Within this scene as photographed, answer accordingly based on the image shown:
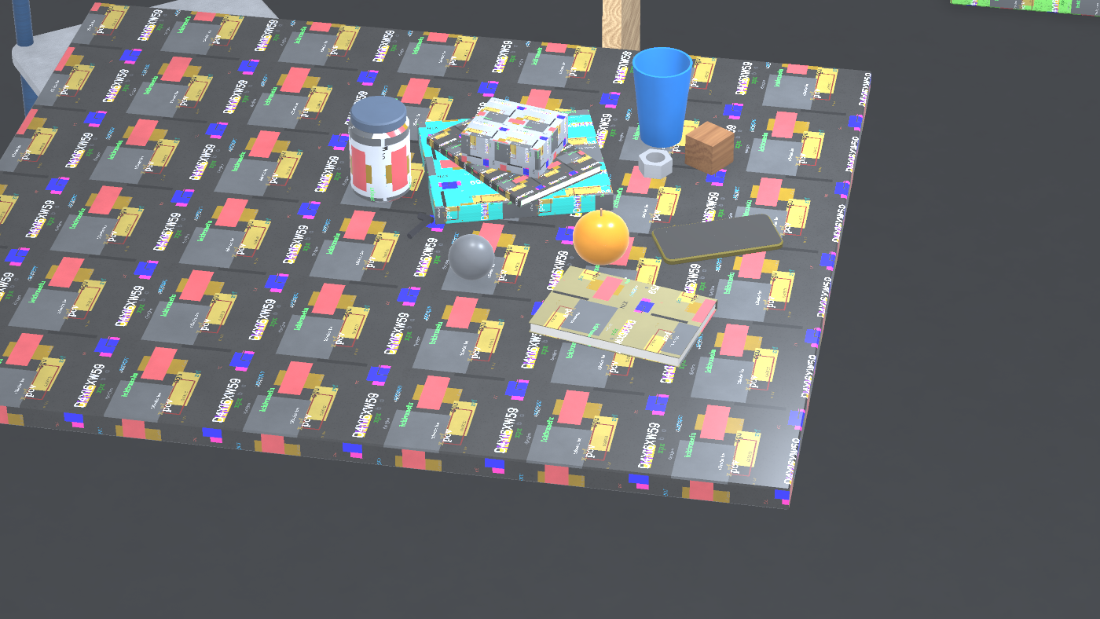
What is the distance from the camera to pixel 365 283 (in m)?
3.949

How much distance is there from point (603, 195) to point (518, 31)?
2286 mm

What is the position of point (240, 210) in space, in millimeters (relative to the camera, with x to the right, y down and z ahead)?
(-392, -126, 4086)

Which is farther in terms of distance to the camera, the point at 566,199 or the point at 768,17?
the point at 768,17

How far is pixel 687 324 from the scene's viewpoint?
3.851 meters

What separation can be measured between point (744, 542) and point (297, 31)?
3.725ft

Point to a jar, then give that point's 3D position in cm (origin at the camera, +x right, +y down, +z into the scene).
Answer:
[379, 149], at (-21.4, -20.1, 404.6)

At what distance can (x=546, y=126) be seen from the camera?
13.436 ft

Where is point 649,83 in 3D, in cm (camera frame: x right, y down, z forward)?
(12.8, -29.0, 414.1)

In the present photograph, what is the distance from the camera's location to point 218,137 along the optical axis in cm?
423.0

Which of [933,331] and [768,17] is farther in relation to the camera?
[768,17]

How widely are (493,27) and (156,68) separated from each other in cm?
201.0

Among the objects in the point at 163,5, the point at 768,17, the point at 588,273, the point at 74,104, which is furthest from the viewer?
the point at 768,17

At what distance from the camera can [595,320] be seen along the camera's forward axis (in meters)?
3.857

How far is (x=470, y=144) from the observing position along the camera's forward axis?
408.9 cm

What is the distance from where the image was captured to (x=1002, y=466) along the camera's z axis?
5164 mm

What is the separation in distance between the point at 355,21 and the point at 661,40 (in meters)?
0.607

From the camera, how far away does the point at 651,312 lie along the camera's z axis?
3.872 meters

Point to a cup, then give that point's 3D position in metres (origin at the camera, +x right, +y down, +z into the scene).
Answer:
(661,94), at (0.144, -0.277, 4.148)
